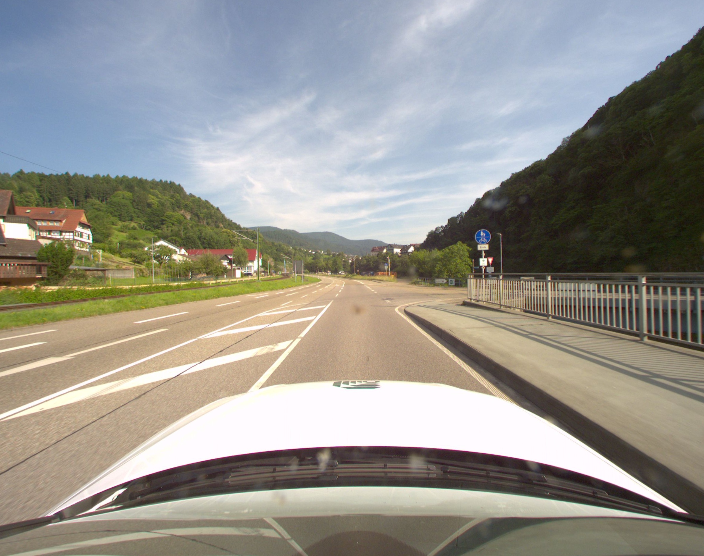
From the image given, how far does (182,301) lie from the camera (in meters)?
16.8

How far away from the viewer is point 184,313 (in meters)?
12.4

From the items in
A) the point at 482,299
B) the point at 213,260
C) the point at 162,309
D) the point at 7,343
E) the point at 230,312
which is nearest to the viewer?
the point at 7,343

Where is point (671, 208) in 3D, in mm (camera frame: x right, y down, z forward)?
(76746, -16605, 68358)

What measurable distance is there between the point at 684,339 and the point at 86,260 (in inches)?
2756

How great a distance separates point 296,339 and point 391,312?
17.1ft

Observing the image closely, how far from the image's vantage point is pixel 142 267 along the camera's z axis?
64078mm

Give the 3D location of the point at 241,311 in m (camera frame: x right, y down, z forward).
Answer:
(-4.85, 1.45, 12.70)

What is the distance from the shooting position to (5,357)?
224 inches

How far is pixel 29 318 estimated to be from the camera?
30.2ft

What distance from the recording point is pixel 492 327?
6736 mm

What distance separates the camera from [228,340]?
6900mm

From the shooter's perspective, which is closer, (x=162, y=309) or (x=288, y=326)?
(x=288, y=326)

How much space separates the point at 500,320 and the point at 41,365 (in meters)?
9.68

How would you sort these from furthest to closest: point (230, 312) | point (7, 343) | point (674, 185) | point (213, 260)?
point (674, 185), point (213, 260), point (230, 312), point (7, 343)

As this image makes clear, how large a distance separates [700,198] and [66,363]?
106 meters

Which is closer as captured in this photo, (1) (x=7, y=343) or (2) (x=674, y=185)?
(1) (x=7, y=343)

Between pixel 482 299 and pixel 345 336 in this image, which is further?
pixel 482 299

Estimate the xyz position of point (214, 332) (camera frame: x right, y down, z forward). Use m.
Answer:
(-3.76, 1.46, 7.89)

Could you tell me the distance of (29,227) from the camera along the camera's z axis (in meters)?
52.1

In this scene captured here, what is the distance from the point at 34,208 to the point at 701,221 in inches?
6255

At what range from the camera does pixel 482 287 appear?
1138cm

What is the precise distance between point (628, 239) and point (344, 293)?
87913 millimetres
